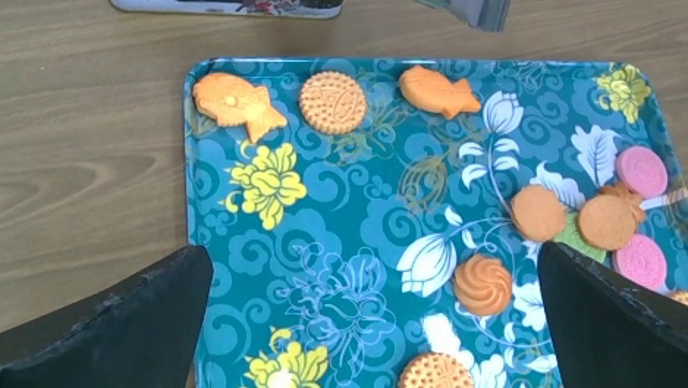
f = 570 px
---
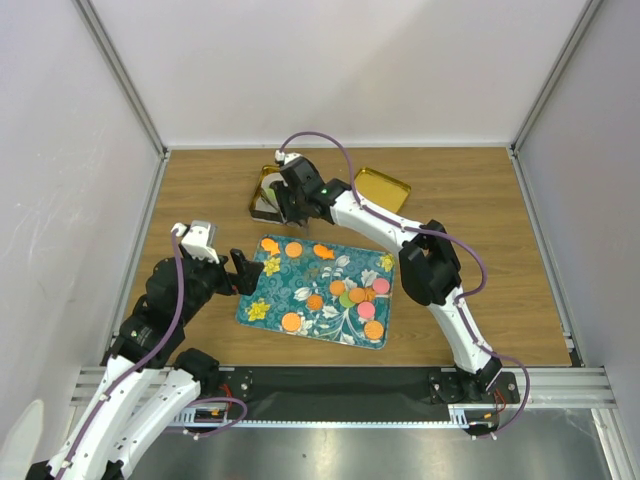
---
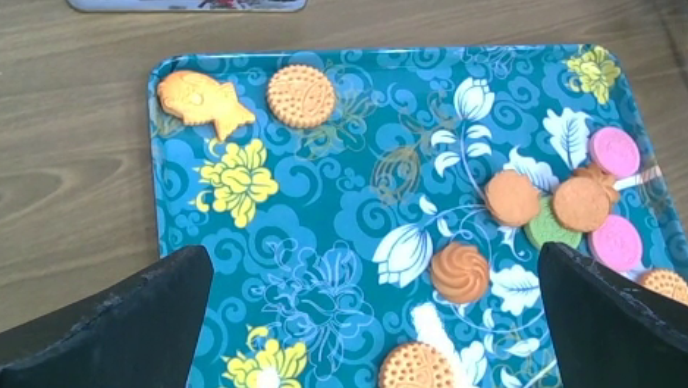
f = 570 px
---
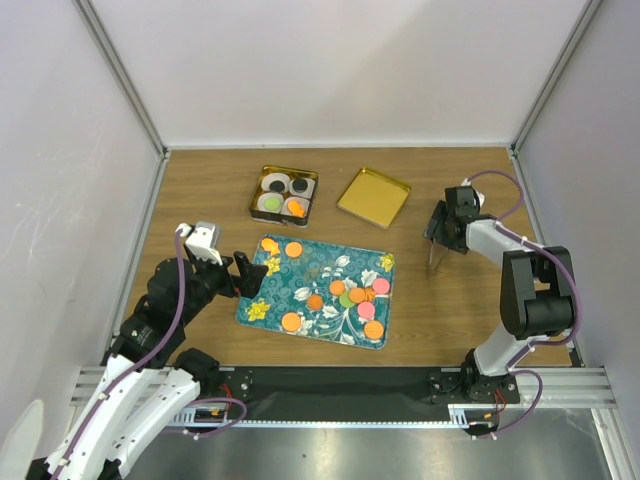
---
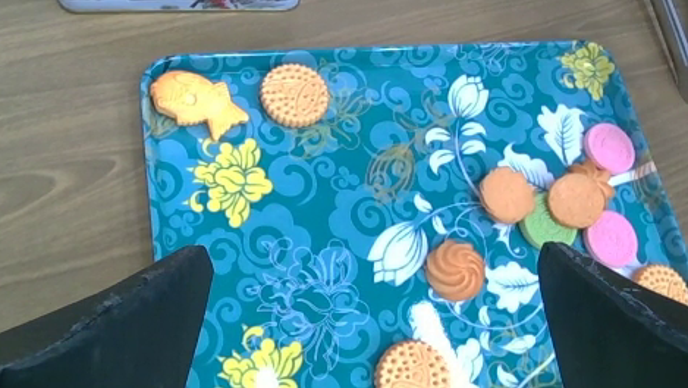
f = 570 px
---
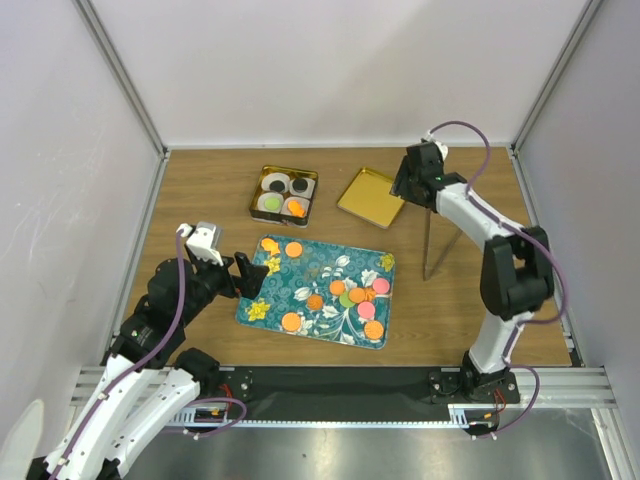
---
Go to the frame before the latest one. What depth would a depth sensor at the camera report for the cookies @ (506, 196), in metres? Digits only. 0.411
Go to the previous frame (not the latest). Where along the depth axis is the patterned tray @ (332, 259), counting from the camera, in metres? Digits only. 0.377
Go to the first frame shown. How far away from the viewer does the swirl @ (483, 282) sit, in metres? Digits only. 0.378
